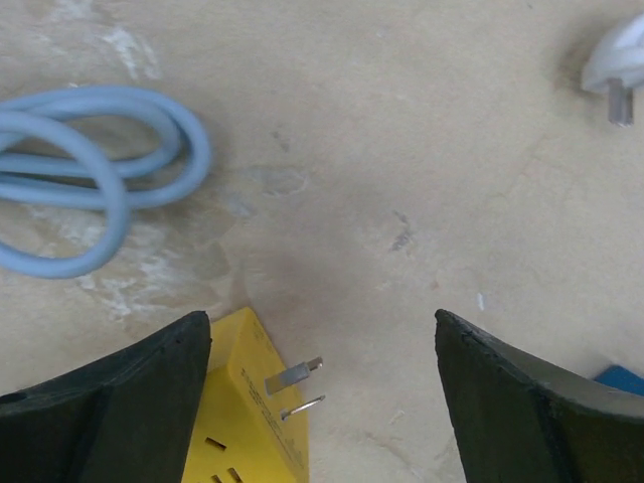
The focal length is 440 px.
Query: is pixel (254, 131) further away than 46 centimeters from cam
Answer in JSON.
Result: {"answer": false}
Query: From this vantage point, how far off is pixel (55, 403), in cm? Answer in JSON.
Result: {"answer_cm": 6.8}
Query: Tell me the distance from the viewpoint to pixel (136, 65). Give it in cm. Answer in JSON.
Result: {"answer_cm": 17.6}
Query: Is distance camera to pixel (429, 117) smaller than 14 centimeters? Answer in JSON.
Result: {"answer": false}
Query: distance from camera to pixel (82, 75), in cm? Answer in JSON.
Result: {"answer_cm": 17.4}
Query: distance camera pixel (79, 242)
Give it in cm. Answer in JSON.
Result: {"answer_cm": 18.6}
